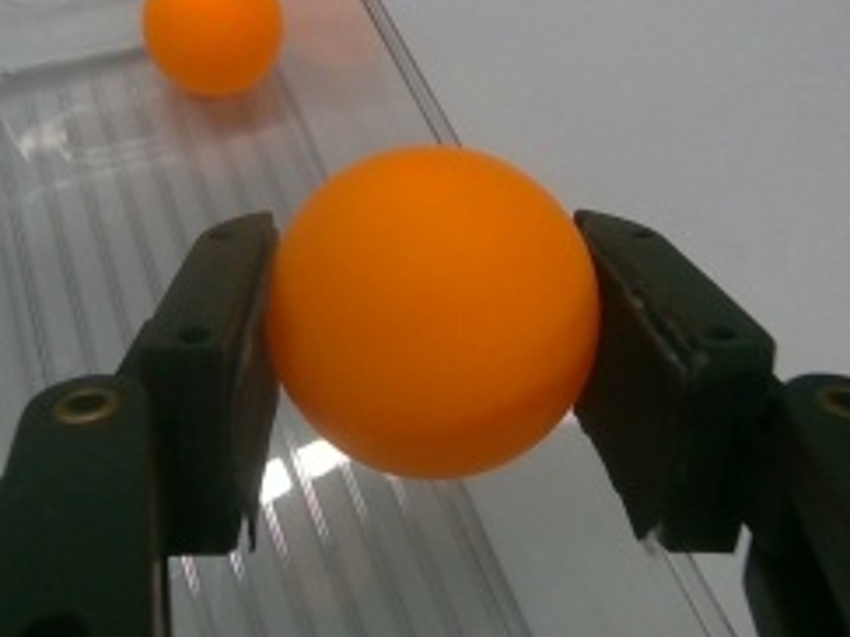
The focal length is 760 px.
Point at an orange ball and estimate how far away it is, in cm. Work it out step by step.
Location: (211, 12)
Edge pixels: (145, 26), (281, 26)
Apparent size = 281 - 145 = 136 px
True size ~ 3.8 cm
Depth = focal length * true size / apparent size = 760 * 3.8 / 136 = 21.2 cm
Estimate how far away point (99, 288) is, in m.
0.20
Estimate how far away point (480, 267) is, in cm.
6.9
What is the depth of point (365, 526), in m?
0.18
